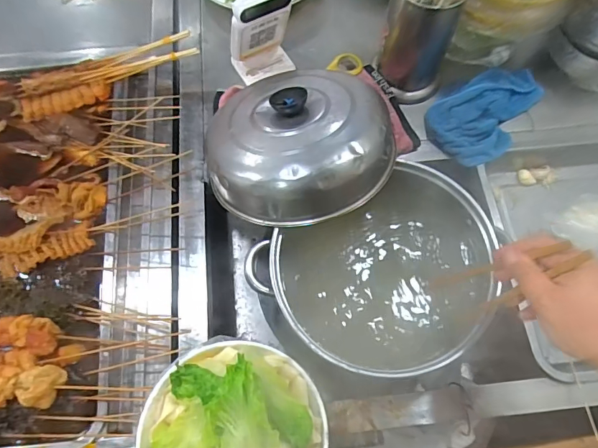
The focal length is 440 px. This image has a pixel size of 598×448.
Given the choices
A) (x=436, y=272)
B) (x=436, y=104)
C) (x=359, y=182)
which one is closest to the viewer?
(x=359, y=182)

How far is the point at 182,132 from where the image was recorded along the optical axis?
68.5 cm

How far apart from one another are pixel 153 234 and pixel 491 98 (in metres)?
0.533

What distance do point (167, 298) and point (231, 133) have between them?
0.771 feet

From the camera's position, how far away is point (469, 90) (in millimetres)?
656

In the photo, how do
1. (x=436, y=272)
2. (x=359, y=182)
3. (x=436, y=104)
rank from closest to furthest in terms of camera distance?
1. (x=359, y=182)
2. (x=436, y=272)
3. (x=436, y=104)

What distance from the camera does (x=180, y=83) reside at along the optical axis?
730mm

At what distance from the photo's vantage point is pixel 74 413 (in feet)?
1.727

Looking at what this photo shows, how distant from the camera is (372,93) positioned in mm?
557

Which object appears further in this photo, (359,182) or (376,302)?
(376,302)

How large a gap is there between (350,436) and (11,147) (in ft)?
2.119

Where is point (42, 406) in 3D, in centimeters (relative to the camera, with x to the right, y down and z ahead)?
(-30.3, 21.6, 51.1)

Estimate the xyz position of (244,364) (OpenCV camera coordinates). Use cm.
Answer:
(-5.2, 13.5, 41.7)

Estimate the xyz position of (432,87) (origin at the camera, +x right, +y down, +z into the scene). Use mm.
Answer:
(214, -219, 706)

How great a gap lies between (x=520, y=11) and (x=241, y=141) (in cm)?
42.7

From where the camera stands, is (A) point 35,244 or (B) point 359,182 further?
(A) point 35,244

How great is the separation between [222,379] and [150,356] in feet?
0.587

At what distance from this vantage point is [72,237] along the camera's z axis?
604 millimetres

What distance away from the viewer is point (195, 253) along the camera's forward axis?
61.0 centimetres

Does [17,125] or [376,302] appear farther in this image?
[17,125]

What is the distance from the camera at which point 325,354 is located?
47.2 cm

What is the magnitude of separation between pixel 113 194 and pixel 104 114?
14.8 centimetres

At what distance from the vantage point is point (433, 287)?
568 mm
